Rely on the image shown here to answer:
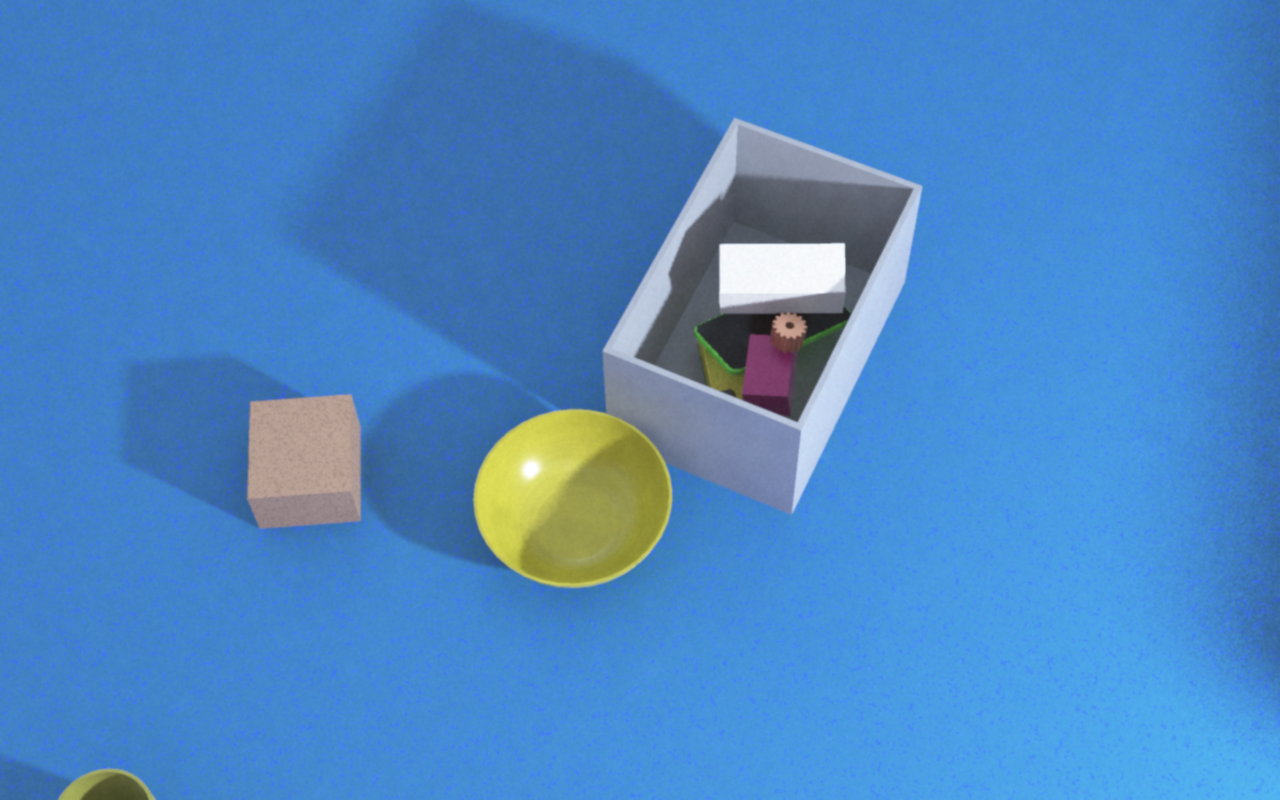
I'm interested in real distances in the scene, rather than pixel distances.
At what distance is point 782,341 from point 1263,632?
53.0 centimetres

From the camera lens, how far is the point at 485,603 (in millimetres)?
1859

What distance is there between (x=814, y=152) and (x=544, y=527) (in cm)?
45.4

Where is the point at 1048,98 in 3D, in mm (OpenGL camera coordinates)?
(453, 335, -2153)

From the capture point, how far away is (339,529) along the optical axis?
1.901 meters

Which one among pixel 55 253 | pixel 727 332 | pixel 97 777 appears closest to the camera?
pixel 97 777

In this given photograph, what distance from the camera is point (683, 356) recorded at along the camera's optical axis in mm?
1990

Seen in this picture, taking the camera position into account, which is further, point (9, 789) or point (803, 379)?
point (803, 379)

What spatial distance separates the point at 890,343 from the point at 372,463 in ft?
1.779

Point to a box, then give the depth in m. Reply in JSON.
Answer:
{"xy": [304, 461], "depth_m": 1.865}

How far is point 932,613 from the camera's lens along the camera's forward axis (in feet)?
6.056

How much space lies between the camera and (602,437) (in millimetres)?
1906

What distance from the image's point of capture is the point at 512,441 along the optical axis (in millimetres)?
1887

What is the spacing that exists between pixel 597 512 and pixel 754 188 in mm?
380

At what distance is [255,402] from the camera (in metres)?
1.898

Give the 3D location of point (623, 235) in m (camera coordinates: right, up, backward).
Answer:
(-0.018, 0.176, -2.070)

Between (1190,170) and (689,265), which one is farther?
(1190,170)

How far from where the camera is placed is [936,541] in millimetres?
1884
